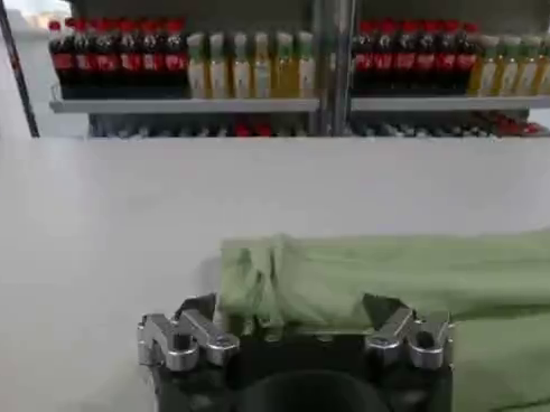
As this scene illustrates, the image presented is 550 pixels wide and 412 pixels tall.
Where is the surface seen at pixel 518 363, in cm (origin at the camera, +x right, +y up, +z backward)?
(13.5, -8.7, -20.4)

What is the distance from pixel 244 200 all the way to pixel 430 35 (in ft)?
3.745

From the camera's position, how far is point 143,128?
1.392m

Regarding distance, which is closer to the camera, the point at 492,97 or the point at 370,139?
the point at 370,139

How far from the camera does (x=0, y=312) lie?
229mm

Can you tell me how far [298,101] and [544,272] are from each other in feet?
3.432

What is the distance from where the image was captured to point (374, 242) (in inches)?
12.08

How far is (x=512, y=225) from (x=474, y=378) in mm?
199

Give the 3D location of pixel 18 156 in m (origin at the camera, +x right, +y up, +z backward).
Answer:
(-0.347, 0.067, -0.492)

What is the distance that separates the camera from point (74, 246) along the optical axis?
299 millimetres

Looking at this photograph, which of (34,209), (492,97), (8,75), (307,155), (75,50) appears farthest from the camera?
(8,75)

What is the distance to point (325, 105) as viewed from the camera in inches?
47.46

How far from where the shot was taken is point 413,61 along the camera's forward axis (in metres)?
1.241

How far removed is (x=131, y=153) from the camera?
0.512m

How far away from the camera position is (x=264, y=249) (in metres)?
0.276

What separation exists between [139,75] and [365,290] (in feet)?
3.902

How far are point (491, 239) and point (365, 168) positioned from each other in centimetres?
18.6

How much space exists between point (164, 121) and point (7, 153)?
3.259ft

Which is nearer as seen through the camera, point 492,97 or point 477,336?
point 477,336

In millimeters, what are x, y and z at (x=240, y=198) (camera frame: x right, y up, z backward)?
(-36, 8, -388)

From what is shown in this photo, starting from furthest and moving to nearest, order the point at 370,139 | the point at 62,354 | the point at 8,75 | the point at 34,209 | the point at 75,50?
1. the point at 8,75
2. the point at 75,50
3. the point at 370,139
4. the point at 34,209
5. the point at 62,354

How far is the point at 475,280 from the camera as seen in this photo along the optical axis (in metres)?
0.259

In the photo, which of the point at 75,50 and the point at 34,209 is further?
the point at 75,50
